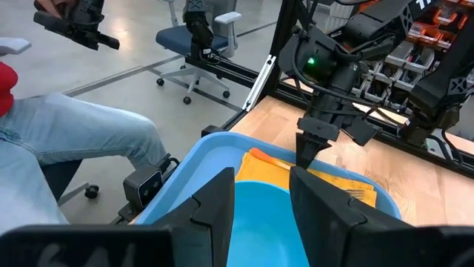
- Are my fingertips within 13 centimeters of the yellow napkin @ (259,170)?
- Nope.
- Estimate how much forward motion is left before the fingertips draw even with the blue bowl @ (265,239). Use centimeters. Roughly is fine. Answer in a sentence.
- For the fingertips to be even with the blue bowl @ (265,239), the arm must advance 13 centimeters.
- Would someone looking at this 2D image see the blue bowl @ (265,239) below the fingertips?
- Yep.
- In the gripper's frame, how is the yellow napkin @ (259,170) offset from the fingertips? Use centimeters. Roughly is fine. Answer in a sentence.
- The fingertips will meet the yellow napkin @ (259,170) after a gripper-frame move of 3 centimeters right, 15 centimeters down and 27 centimeters forward.
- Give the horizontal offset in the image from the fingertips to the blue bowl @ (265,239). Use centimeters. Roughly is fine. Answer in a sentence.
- Measured sideways from the fingers, the position of the blue bowl @ (265,239) is 2 centimeters right.
